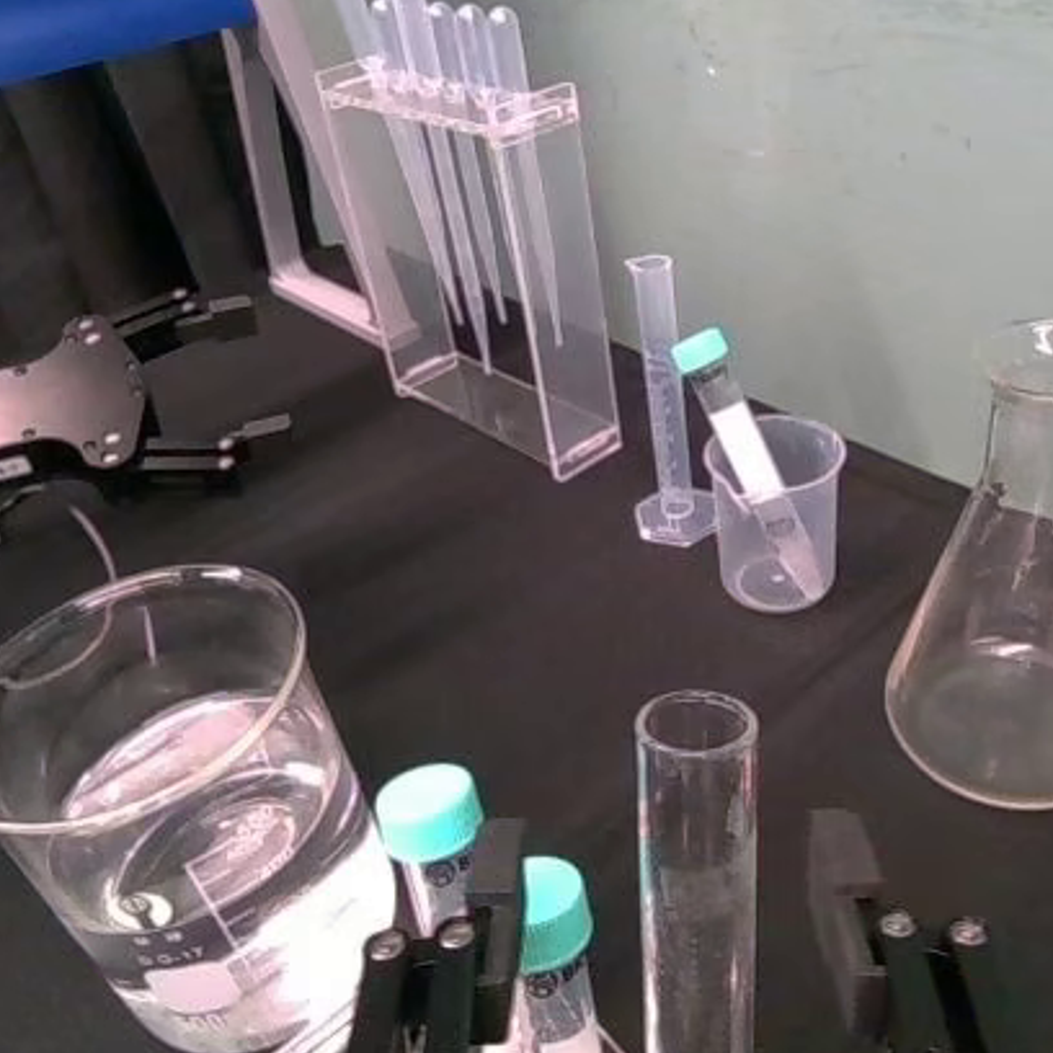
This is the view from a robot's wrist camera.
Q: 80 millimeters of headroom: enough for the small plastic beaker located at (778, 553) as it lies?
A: yes
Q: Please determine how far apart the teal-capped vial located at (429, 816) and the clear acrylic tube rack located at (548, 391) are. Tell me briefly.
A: Just about 320 millimeters.
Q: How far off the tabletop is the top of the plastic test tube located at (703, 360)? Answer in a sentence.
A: It reaches 107 millimeters.
